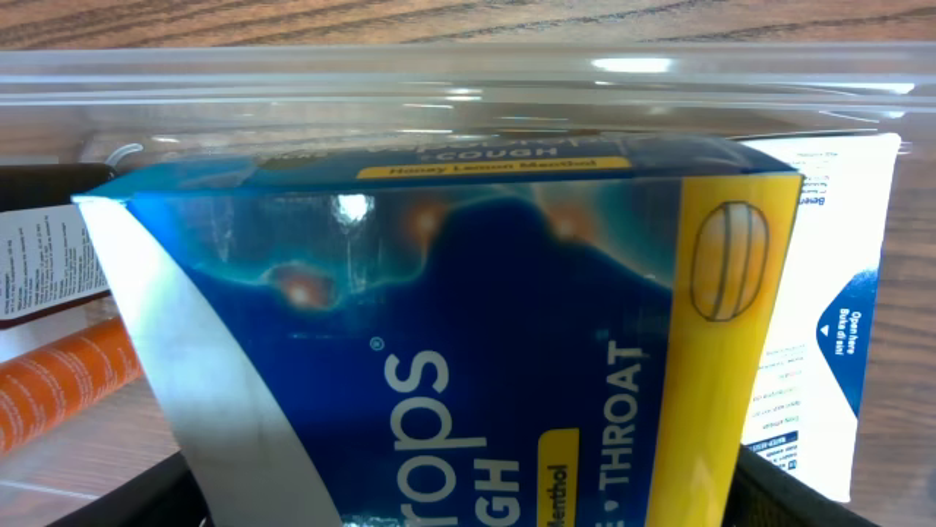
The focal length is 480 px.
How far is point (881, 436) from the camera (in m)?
0.175
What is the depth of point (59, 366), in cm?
18.6
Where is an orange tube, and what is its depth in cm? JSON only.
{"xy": [56, 379], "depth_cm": 18.2}
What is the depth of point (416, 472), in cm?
6.2
